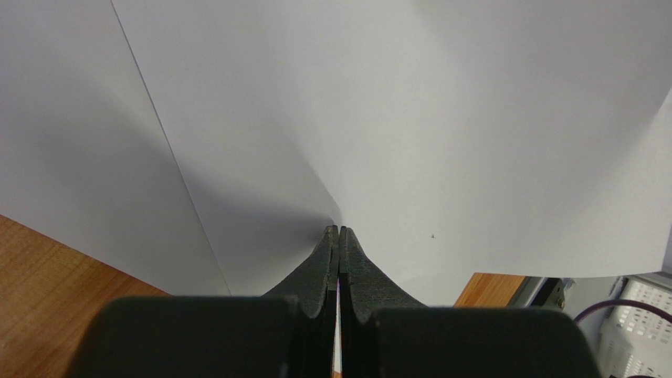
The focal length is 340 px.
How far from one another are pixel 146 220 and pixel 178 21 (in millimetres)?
59

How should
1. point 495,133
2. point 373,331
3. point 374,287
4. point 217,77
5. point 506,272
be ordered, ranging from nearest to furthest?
point 373,331
point 374,287
point 217,77
point 495,133
point 506,272

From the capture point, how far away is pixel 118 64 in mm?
89

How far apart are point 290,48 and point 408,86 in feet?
0.20

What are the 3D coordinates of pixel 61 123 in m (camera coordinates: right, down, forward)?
(-0.071, -0.017, 0.085)

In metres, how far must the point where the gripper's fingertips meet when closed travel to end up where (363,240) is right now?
0.02

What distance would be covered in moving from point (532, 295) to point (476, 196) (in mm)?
194

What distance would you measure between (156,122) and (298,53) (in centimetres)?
5.2

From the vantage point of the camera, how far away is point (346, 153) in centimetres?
14.4

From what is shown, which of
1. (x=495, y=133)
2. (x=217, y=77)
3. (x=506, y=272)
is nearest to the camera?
(x=217, y=77)

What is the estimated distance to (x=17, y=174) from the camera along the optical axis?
8.3cm

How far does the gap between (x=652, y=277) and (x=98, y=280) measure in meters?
0.76

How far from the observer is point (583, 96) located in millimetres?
228

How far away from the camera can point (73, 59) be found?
83 mm

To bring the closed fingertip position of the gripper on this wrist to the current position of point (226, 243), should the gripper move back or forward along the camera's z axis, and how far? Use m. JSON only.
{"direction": "back", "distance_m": 0.026}

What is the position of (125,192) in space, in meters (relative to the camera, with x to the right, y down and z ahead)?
(-0.063, 0.000, 0.099)

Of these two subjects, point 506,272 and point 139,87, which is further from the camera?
point 506,272

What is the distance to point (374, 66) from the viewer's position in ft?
0.46

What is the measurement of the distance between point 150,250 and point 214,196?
26 millimetres

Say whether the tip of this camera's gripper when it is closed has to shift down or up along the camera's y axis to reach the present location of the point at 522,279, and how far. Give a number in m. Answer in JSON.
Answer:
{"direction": "down", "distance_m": 0.063}

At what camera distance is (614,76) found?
0.23 meters

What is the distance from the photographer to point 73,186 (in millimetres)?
91

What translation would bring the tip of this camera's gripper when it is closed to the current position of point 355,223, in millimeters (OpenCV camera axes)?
(7, -4, 10)

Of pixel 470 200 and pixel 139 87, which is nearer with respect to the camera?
pixel 139 87

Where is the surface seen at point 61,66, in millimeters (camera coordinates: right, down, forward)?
(-68, -31, 82)

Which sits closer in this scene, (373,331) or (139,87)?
(373,331)

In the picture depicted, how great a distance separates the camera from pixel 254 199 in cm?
12.5
